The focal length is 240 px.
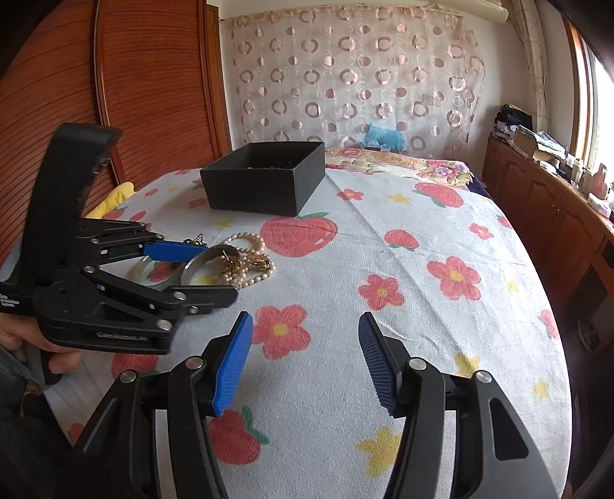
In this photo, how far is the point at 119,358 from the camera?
13.0 centimetres

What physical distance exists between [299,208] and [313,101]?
2012 millimetres

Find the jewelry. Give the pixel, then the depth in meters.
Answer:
[234,265], 0.195 meters

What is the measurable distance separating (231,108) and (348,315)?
2509 millimetres

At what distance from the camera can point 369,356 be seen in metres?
0.097

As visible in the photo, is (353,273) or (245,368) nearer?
(245,368)

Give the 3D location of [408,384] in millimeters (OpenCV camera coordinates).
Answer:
(35, 44, 68)

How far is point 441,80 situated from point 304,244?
210.4 centimetres

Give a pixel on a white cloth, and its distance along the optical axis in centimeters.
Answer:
(384, 307), 16.3 centimeters

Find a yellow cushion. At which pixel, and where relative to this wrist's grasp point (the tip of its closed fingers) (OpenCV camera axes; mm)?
[111,200], offset (-592, -215, 393)

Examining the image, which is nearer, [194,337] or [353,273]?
[194,337]

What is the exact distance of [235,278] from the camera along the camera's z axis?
7.37 inches

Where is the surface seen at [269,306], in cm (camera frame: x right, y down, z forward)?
(-2.7, 3.5, 17.1)

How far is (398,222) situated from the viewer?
0.247 m

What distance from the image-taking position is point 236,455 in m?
0.090

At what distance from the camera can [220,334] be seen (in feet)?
0.500

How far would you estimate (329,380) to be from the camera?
0.412 feet

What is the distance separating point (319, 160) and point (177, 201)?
0.756 ft

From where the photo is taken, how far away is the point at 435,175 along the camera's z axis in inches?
42.68

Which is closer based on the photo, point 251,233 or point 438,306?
point 438,306
